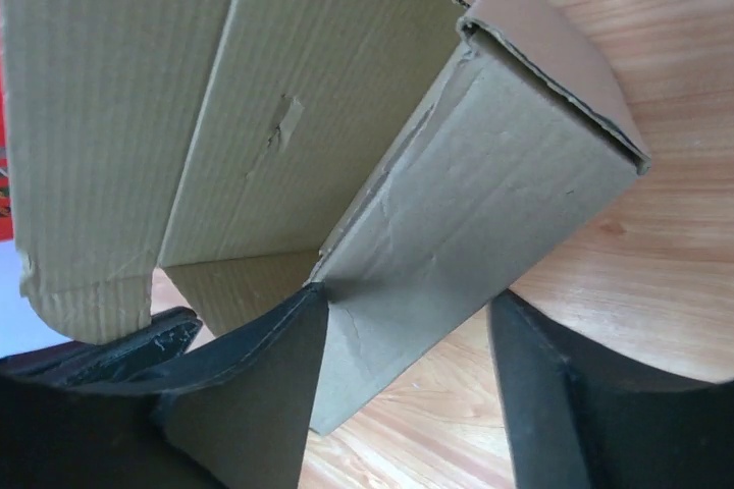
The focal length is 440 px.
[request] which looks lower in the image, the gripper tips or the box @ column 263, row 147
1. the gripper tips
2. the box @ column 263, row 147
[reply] 1
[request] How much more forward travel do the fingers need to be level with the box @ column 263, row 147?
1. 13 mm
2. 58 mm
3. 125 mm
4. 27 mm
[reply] 2
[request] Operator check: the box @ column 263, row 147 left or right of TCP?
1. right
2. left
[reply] 2
